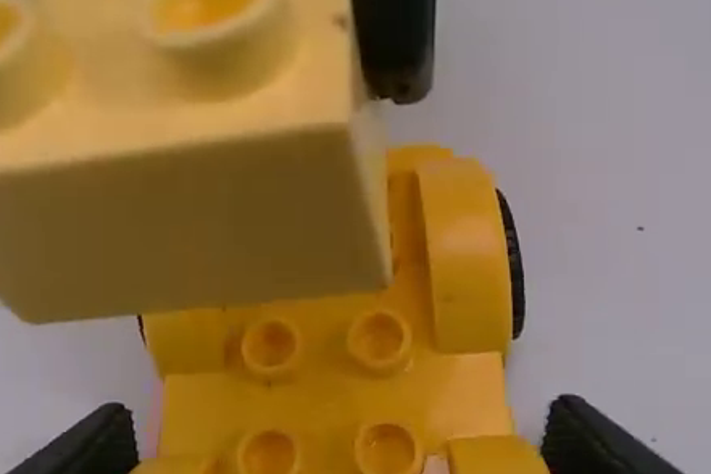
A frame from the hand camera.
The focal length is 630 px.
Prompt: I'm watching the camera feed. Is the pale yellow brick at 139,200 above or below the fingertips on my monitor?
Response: Above

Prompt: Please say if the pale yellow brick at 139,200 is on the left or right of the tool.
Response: Left

